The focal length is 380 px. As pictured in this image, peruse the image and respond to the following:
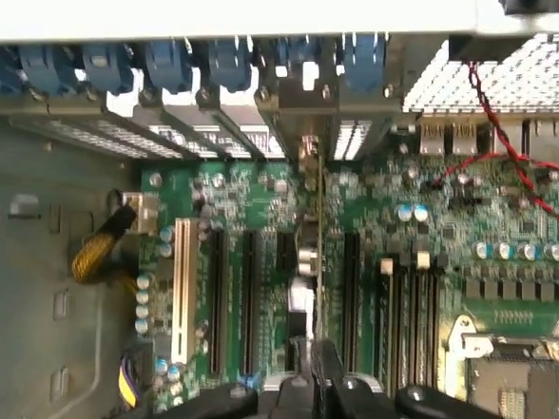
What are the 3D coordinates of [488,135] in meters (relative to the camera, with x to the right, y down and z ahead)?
(0.114, -0.041, 0.201)

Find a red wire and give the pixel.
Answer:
[515, 159]

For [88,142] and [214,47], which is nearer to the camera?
[214,47]

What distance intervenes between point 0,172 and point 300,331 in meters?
0.140

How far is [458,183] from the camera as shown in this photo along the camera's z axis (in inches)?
8.70

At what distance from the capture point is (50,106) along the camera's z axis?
134 mm

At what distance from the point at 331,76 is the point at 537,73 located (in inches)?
3.22

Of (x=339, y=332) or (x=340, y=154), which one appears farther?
(x=339, y=332)

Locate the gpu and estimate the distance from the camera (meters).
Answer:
(318, 255), 0.170 meters

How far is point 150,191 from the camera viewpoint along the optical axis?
0.245m

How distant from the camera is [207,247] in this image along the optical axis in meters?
0.238

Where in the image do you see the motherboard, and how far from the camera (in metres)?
(438, 236), 0.224 metres

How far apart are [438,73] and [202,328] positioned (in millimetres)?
189

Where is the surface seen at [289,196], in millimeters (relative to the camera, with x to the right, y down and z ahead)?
(6, -8, 235)

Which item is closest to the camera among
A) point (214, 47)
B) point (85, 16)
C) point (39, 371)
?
point (85, 16)

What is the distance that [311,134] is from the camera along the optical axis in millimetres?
158

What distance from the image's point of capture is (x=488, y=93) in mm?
161

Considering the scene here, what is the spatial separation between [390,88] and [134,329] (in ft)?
0.705

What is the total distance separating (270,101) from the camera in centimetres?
12.6

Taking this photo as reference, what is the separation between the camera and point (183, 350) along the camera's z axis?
0.226m
